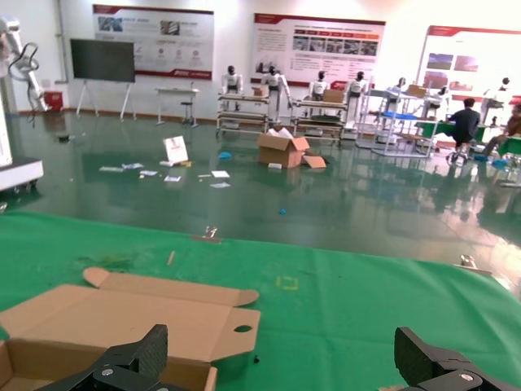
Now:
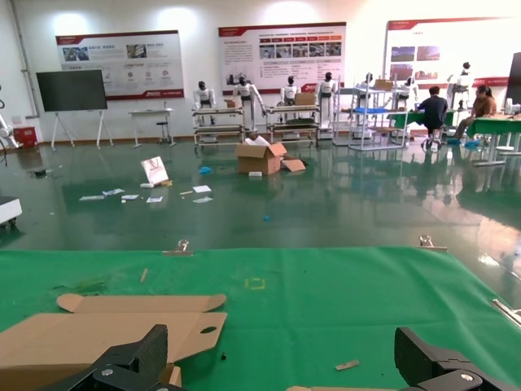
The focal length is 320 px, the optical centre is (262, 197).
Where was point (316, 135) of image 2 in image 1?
[339, 134]
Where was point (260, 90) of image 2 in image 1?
[288, 82]
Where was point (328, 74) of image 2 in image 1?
[360, 73]
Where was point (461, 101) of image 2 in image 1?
[494, 117]
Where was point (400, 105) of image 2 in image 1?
[430, 114]
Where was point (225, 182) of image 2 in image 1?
[243, 170]
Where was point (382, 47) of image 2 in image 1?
[419, 52]
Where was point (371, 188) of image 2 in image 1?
[391, 195]
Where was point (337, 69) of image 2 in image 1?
[369, 69]
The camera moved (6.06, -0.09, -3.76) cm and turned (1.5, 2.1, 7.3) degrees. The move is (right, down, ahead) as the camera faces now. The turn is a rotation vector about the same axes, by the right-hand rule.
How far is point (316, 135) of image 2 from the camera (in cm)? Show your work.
In image 1: (339, 134)
Lens distortion: small
Without the rotation = (339, 134) rotated by (-1.5, -2.1, -7.3) degrees = (318, 135)
Shift in x = 318 - 316 = 2 px, too small to triangulate
Estimated depth ≈ 675.1 cm
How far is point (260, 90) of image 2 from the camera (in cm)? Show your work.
In image 1: (288, 82)
Lens distortion: small
Without the rotation = (288, 82) rotated by (-1.5, -2.1, -7.3) degrees = (262, 90)
Shift in x = 262 - 260 = 2 px, too small to triangulate
Estimated depth ≈ 727.5 cm
